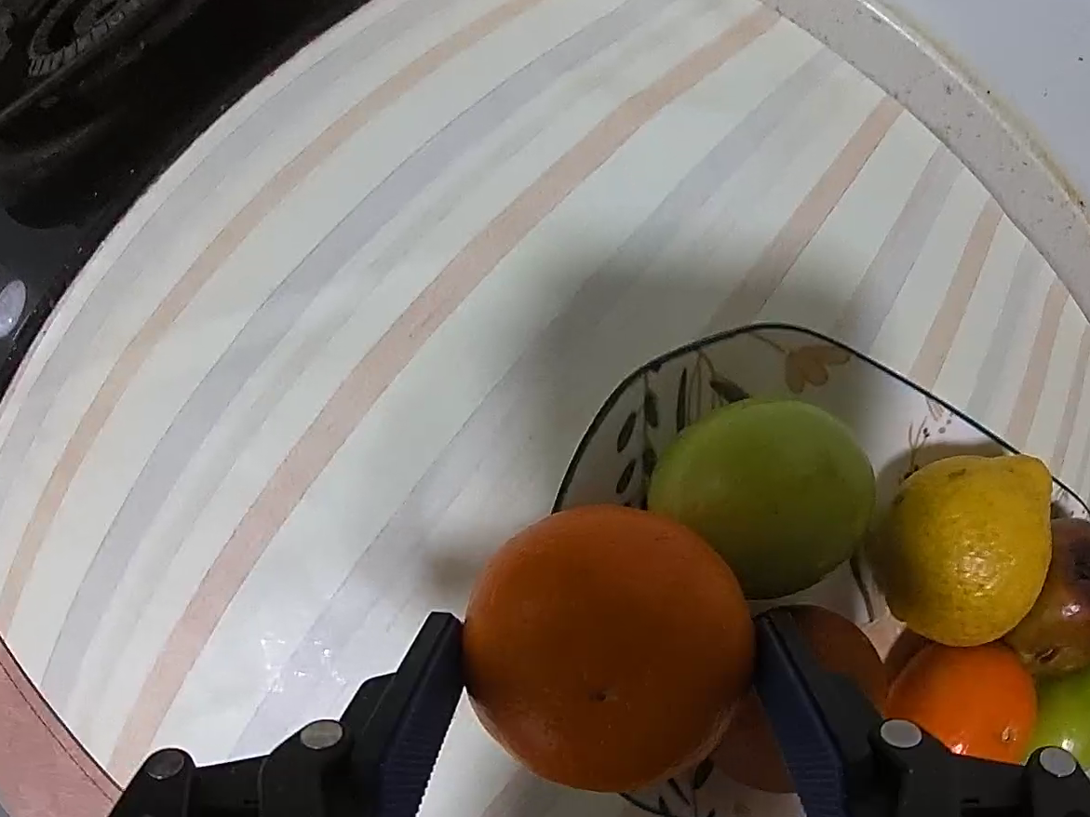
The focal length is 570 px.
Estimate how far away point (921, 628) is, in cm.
15.4
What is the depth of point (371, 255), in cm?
17.4
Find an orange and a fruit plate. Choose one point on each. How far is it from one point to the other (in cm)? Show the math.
Orange: pixel (610, 629), depth ≈ 9.6 cm
Fruit plate: pixel (905, 428), depth ≈ 18.4 cm
Gap across the image ≈ 11.4 cm
Depth gap = 18.4 − 9.6 = 8.8 cm
Total distance = √(gap across the image² + depth gap²) = √(11.4² + 8.8²) = 14.4 cm
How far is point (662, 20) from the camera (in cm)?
20.9
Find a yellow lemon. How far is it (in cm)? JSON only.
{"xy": [962, 550], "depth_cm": 13.9}
